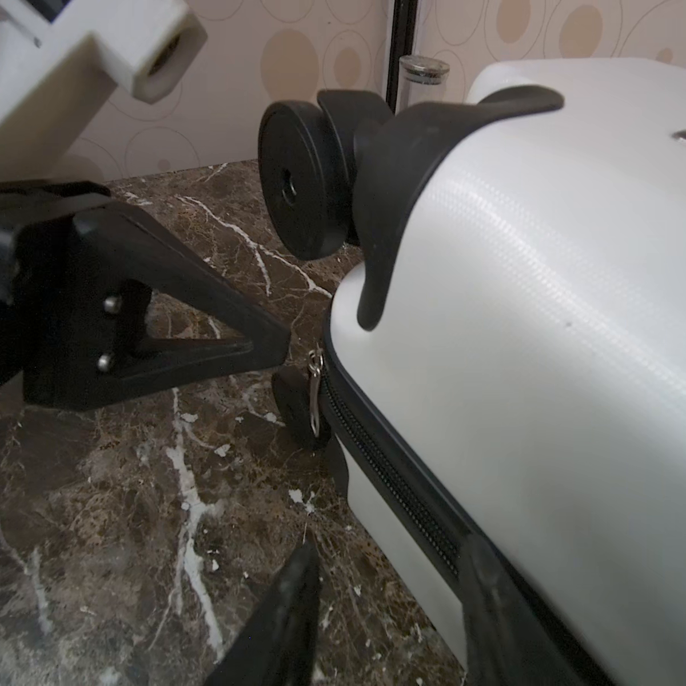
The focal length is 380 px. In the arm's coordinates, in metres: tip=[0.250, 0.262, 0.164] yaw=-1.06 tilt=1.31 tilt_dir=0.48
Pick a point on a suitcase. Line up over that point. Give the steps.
Suitcase: pixel (621, 382)
Going straight down, the gripper lands at: (353, 683)
Error right in the picture ≈ 0.042 m
Error up in the picture ≈ 0.017 m
Picture right, in the arm's axes = (cos(yaw), sin(yaw)) = (cos(-1.06), sin(-1.06)) = (0.489, -0.872)
Picture up, in the arm's axes = (-sin(yaw), cos(yaw)) = (0.872, 0.489)
Move = error right * picture right + error up * picture up = 0.042 * (0.489, -0.872) + 0.017 * (0.872, 0.489) = (0.035, -0.028) m
Target = tip + move = (0.250, 0.262) + (0.035, -0.028) = (0.285, 0.234) m
Distance to move = sqrt(0.035^2 + (-0.028)^2) = 0.045 m
Lined up to begin with (within 0.02 m)? 0.045 >= 0.02, so no
